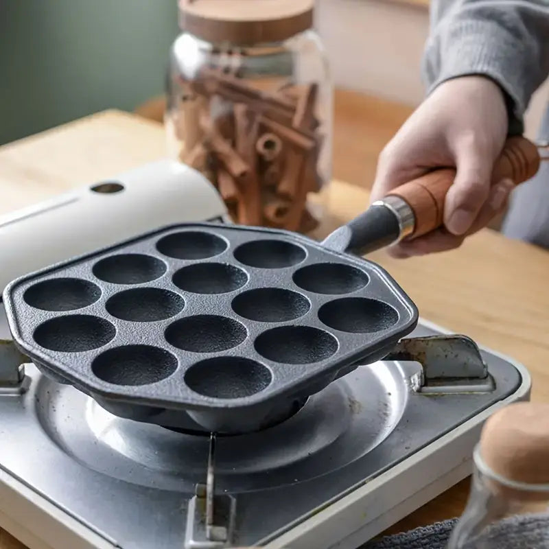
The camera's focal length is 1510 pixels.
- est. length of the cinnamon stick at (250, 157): 3.8 inches
